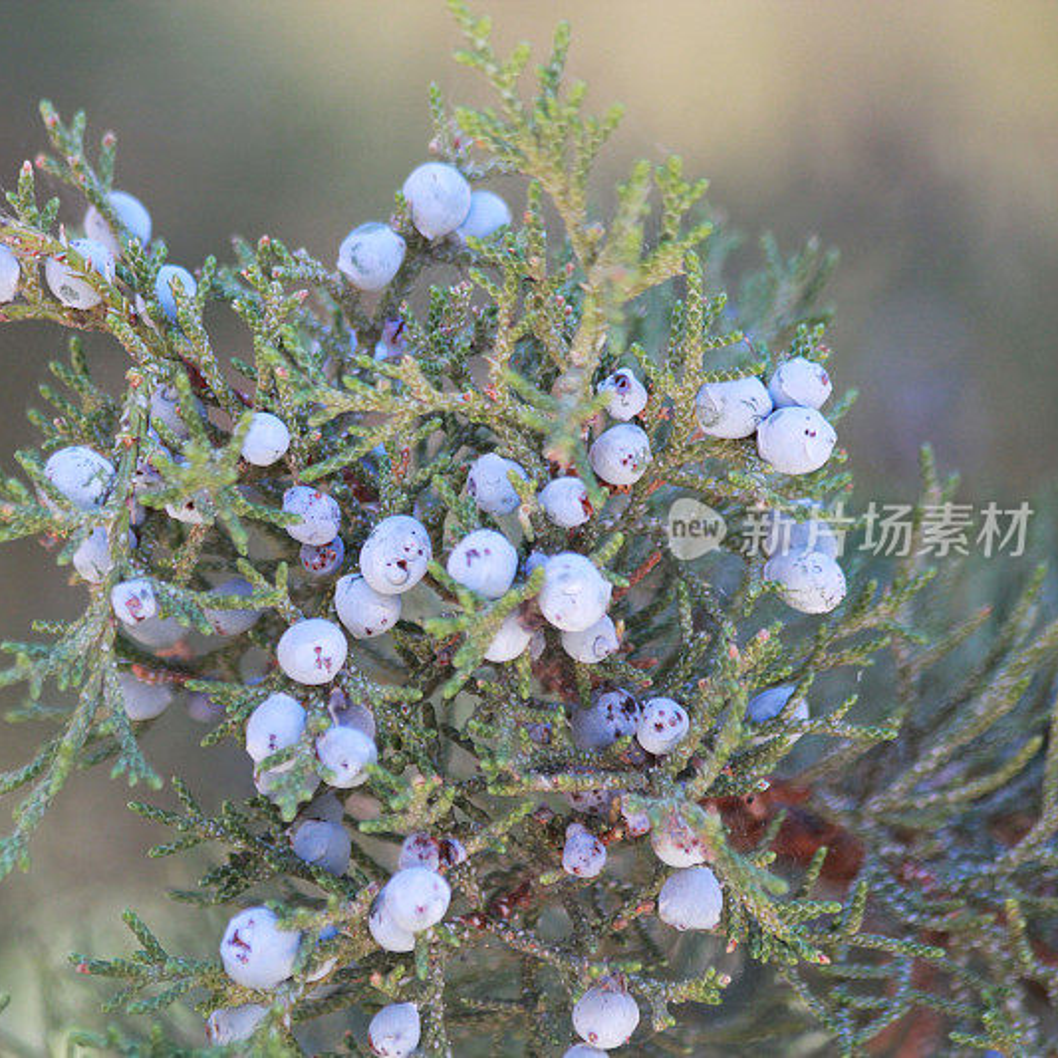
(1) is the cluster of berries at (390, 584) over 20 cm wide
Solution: no
